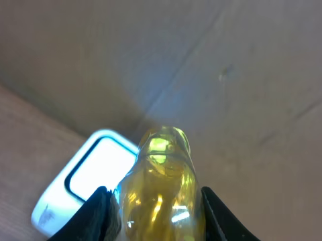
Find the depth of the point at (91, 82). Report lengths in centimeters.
30.7 cm.
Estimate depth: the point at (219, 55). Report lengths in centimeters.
23.4 cm.
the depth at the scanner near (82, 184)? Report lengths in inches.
9.4 in.
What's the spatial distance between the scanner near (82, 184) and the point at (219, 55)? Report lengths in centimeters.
20.5 cm.
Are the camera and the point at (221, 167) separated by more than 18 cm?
Yes.
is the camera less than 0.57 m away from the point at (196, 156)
Yes.
